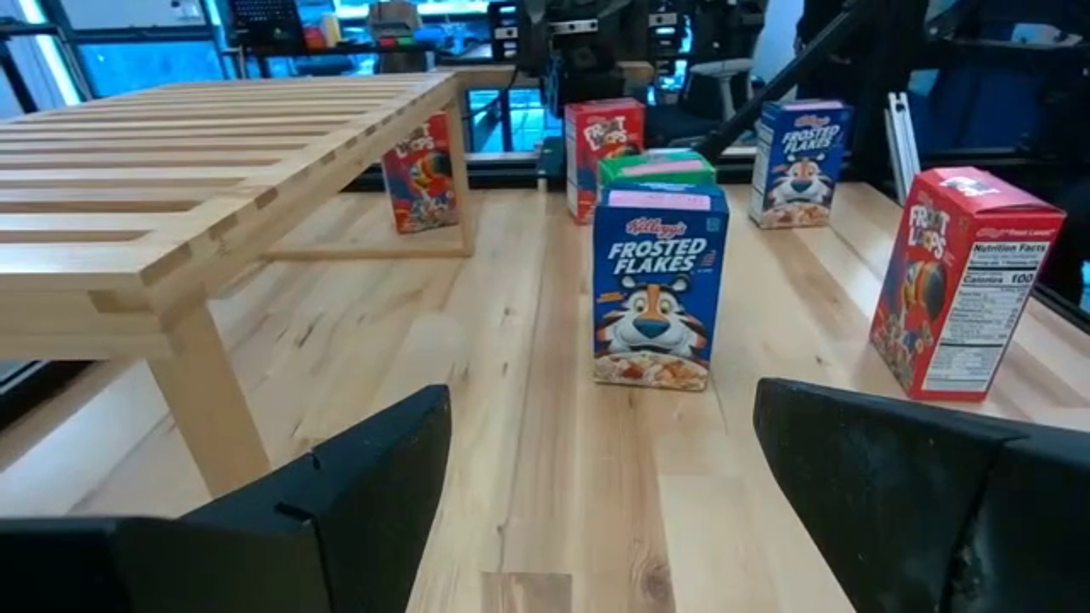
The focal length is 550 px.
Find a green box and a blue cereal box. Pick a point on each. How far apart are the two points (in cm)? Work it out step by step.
Green box: pixel (659, 167), depth ≈ 36.9 cm
Blue cereal box: pixel (659, 220), depth ≈ 31.4 cm
Difference in the image plane ≈ 4.6 cm
Depth difference = 36.9 − 31.4 = 5.5 cm
Total distance = √(difference in the image plane² + depth difference²) = √(4.6² + 5.5²) = 7.2 cm
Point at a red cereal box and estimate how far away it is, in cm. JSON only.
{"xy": [418, 159], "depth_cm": 59.4}
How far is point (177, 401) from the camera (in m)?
0.167
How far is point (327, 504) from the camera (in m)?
0.063
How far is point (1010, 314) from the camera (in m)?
0.312
